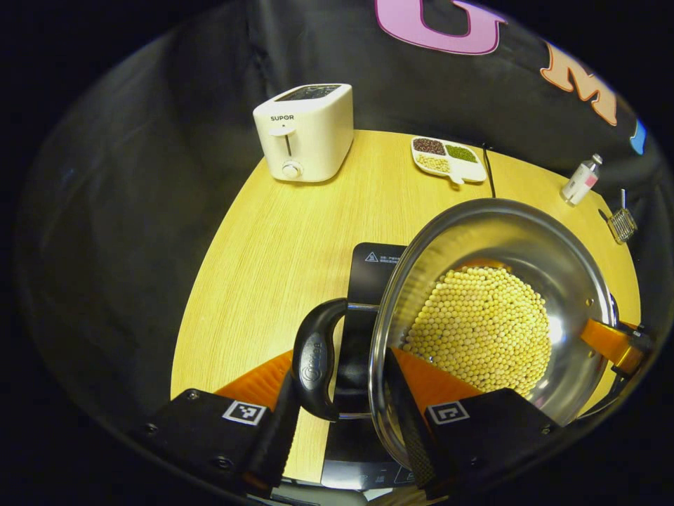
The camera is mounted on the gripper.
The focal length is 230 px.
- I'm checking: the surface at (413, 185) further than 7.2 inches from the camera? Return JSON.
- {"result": true}
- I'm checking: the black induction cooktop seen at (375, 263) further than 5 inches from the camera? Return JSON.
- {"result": true}
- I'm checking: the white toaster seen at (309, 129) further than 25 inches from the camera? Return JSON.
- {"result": false}
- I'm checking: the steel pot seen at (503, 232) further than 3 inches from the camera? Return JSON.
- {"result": true}
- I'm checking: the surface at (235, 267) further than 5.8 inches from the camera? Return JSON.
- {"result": true}
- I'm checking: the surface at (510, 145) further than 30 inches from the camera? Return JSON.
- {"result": false}
